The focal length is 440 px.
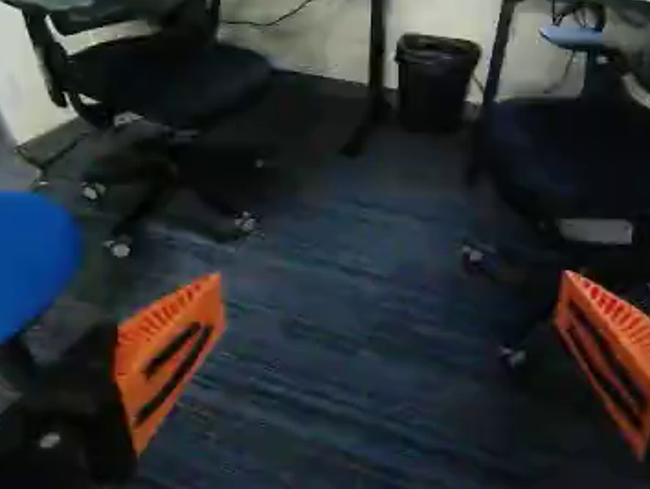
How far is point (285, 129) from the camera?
6.801ft

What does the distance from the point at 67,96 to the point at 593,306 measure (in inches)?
56.90

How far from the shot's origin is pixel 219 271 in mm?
1424

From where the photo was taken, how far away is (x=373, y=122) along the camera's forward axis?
211.9 centimetres

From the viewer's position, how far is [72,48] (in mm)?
1921

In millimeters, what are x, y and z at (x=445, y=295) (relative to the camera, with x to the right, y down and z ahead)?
(362, 150, 1316)

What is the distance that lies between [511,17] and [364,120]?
0.820m

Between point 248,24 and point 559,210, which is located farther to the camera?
point 248,24

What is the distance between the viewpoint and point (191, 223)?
159.4cm

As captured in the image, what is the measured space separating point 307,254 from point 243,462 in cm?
62.5

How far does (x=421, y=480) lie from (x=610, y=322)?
96.0 cm

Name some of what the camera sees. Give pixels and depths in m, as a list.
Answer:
- black bin [436, 85]: 1.901 m

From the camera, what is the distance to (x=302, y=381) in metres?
1.144

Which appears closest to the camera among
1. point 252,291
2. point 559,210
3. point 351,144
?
point 559,210

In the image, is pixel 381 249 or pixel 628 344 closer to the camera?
pixel 628 344

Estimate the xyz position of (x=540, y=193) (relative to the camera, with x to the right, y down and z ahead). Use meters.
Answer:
(0.438, -0.101, 0.840)

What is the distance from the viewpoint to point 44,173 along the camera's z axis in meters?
1.821

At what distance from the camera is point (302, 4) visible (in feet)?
7.171
